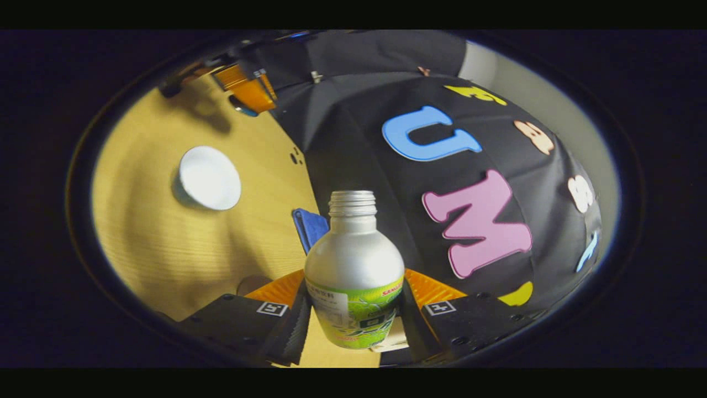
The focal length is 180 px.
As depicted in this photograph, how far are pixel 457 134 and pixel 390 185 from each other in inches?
12.44

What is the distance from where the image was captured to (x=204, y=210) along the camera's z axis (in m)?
0.16

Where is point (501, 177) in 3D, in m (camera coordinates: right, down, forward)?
(0.462, -0.095, 0.404)

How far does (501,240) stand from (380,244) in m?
0.48

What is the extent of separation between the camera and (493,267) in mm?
346

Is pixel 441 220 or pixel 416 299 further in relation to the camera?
pixel 441 220

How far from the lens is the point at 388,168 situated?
530 mm

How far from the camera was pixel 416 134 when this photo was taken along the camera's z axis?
20.20 inches

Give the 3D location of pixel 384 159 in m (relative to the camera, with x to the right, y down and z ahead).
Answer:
(0.093, -0.160, 0.538)

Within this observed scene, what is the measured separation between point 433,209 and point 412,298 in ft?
1.35

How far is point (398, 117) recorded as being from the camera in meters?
0.53

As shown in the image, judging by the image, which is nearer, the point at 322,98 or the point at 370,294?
the point at 370,294

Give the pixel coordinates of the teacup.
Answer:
(209, 178)

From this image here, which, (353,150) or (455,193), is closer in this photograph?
(455,193)

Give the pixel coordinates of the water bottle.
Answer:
(354, 271)

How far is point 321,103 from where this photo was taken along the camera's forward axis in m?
0.55

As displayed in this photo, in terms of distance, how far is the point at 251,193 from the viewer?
0.29m

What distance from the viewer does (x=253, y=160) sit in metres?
0.34

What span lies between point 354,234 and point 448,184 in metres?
0.46
